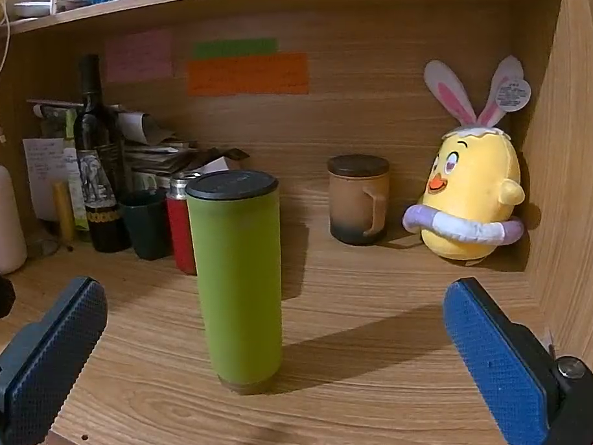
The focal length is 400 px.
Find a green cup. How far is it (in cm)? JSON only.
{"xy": [232, 209], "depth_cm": 25.3}
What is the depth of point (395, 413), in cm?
26.6
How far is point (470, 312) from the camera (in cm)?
9.1
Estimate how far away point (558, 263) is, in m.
0.334
